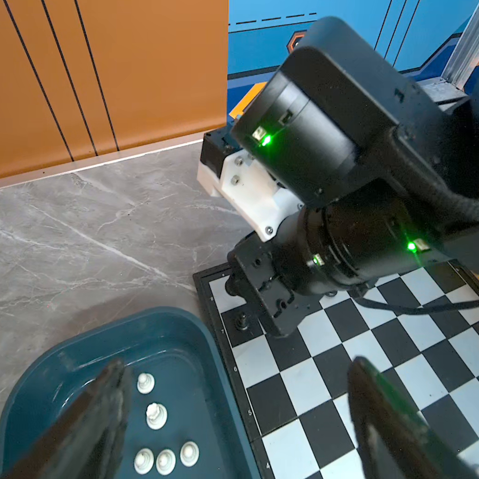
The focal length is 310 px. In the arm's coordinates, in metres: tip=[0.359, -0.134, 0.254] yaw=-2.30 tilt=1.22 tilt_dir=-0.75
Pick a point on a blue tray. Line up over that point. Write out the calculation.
Blue tray: at (162, 341)
Spot straight below the gripper: (221, 465)
Gap right in the image ≈ -0.062 m
Gap up in the image ≈ 0.090 m
Image right, in the arm's axes = (cos(yaw), sin(yaw)) = (cos(-2.30), sin(-2.30)) = (-0.666, -0.746)
Image up, in the arm's axes = (-sin(yaw), cos(yaw)) = (0.746, -0.666)
Move = gap right × image right + gap up × image up = -0.062 × (-0.666, -0.746) + 0.090 × (0.746, -0.666) = (0.108, -0.014) m
Target = tip + move = (0.359, -0.134) + (0.108, -0.014) = (0.467, -0.148) m
Length of the move = √(0.108² + (-0.014)²) = 0.109 m
Already lined up (within 0.02 m)? 0.109 ≥ 0.02, so no
